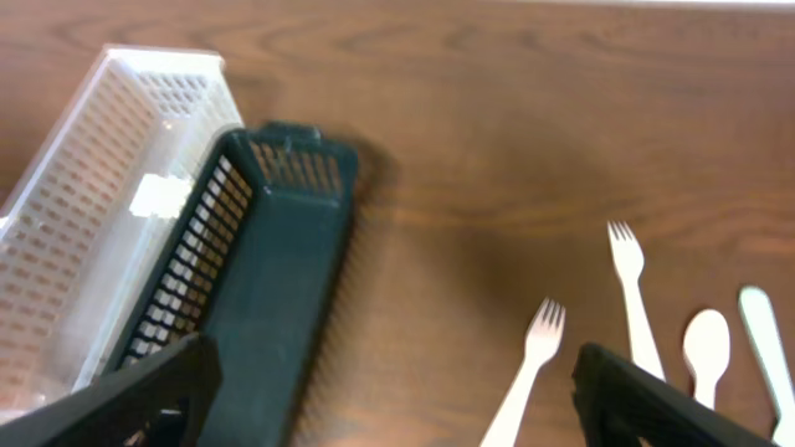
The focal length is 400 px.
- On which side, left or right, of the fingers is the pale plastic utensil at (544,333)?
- The lateral correction needed for the pale plastic utensil at (544,333) is to the right.
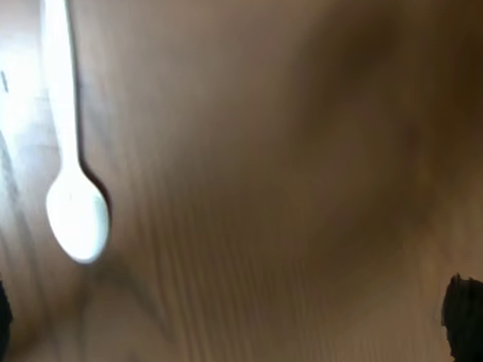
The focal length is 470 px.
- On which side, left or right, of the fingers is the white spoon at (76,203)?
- The lateral correction needed for the white spoon is to the left.
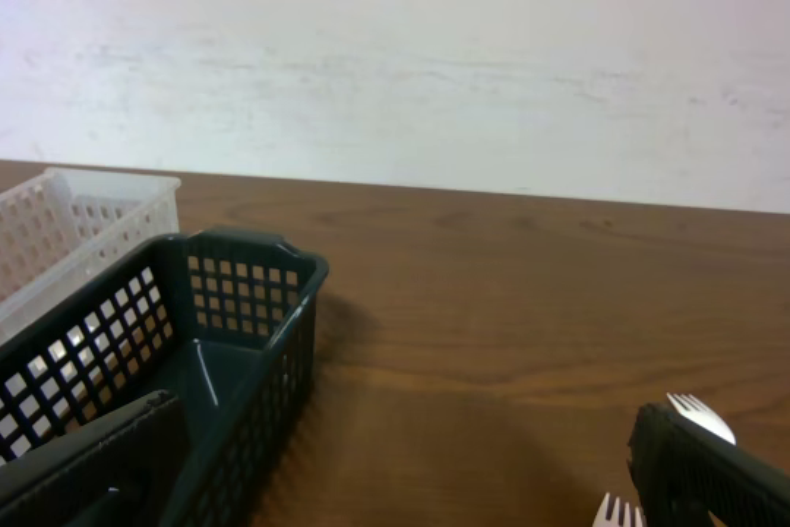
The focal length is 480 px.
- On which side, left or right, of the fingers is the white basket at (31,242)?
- The lateral correction needed for the white basket is to the left.
